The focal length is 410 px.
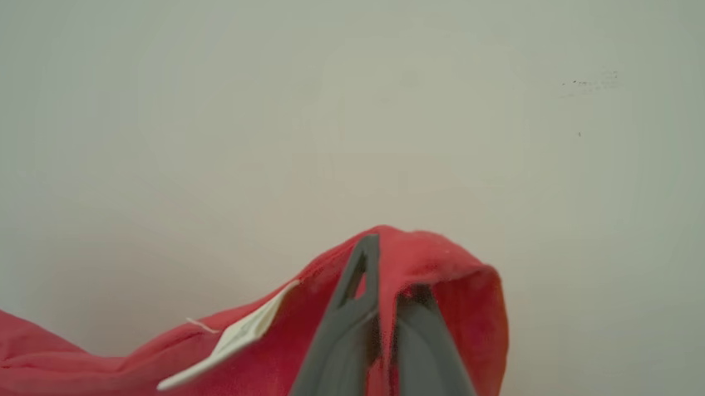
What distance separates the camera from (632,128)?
0.737 feet

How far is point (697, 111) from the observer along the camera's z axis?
0.717 feet

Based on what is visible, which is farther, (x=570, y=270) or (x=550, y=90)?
(x=550, y=90)

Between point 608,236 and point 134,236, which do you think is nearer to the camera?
point 608,236

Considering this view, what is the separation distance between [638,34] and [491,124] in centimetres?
11.0

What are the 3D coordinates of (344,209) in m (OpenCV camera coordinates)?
(-0.006, 0.008, 0.299)

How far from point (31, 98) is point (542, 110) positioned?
17.97 inches

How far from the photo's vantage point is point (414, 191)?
25.6 centimetres

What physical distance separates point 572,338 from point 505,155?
12.1 centimetres

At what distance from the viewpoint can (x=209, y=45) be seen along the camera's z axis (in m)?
0.36

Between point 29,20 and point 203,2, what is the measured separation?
181 millimetres

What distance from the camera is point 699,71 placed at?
0.23 metres

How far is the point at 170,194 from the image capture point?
15.19 inches

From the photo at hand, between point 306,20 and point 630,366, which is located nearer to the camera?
point 630,366

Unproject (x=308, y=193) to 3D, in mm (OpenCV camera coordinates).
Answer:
(-34, -4, 328)

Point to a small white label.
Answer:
(232,341)

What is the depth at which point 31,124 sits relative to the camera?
425 millimetres

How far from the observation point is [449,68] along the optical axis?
0.29 meters
